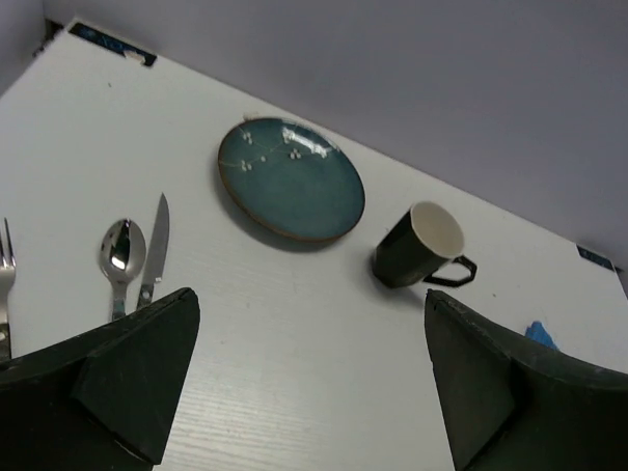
Say the knife at (156, 259) is blown rightward. Does it drift toward the edge or the middle of the image? the middle
Sweeping the dark mug at (426, 243) away from the knife at (156, 259) means moving it which way in the image, left or right? right
